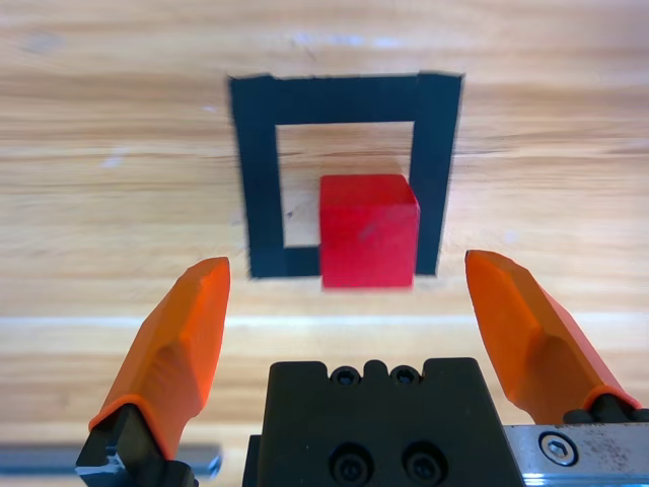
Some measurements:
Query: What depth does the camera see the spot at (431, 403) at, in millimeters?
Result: 70 mm
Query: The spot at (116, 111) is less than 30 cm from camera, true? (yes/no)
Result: yes
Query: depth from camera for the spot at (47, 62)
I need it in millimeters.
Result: 171 mm
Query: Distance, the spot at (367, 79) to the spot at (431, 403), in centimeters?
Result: 14.4 cm
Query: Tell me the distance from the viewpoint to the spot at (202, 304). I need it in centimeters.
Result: 10.8 cm
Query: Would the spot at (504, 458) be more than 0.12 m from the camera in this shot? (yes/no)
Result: no
